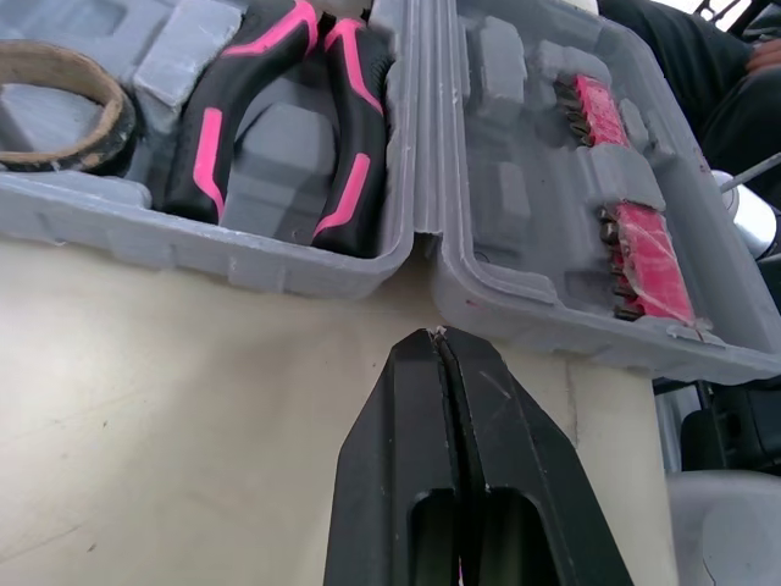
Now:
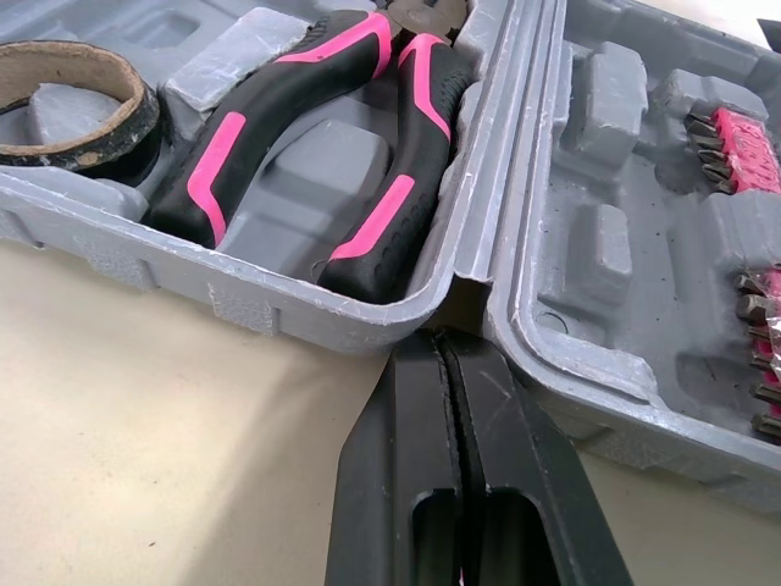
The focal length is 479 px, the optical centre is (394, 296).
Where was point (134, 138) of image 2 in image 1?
moved
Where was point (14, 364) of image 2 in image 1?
out of view
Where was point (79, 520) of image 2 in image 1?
out of view
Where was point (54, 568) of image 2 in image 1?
out of view
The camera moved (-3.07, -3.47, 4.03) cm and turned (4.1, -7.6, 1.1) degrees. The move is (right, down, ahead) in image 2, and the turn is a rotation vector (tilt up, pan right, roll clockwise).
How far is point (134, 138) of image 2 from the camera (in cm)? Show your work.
Same point in image 1: it moved, so can't triangulate
Depth ~ 10.0 cm
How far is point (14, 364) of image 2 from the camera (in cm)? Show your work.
Same point in image 1: out of view, so can't triangulate
Depth ~ 8.3 cm
